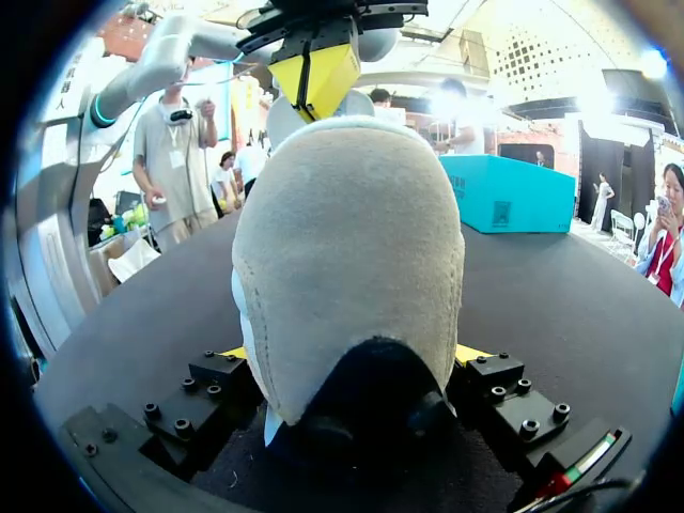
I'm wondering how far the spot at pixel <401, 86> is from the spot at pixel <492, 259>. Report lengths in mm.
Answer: about 6185 millimeters
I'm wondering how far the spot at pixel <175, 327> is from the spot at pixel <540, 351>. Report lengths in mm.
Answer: about 301 millimeters
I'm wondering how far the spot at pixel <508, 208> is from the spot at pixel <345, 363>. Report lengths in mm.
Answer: about 414 millimeters
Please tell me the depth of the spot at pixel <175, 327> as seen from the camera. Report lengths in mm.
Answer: about 151 millimeters
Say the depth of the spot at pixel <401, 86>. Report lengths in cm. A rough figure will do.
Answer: about 437 centimeters
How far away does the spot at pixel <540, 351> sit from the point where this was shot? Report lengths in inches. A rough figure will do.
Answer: about 4 inches
